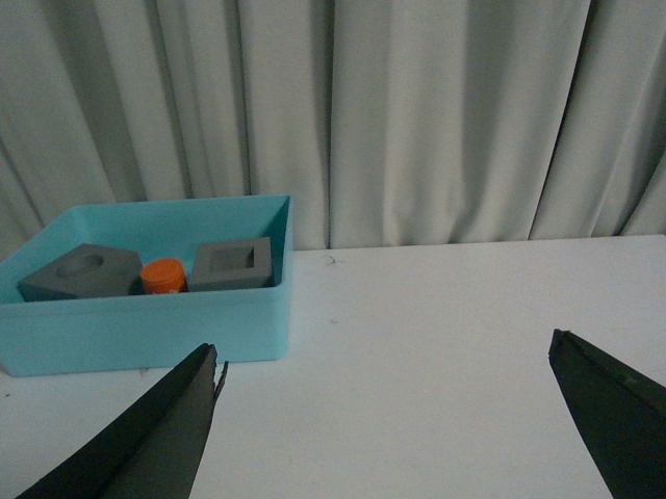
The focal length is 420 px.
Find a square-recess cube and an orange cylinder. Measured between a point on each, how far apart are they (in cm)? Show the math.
Square-recess cube: pixel (230, 264), depth ≈ 48.5 cm
Orange cylinder: pixel (162, 276), depth ≈ 46.0 cm
Offset across the image ≈ 7.0 cm
Depth offset = 48.5 - 46.0 = 2.5 cm
Total distance = sqrt(offset across the image^2 + depth offset^2) = sqrt(7.0^2 + 2.5^2) = 7.4 cm
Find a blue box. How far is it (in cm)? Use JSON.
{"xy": [58, 337], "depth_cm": 41.9}
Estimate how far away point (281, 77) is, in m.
0.513
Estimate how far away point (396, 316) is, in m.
0.517
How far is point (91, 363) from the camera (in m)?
0.443
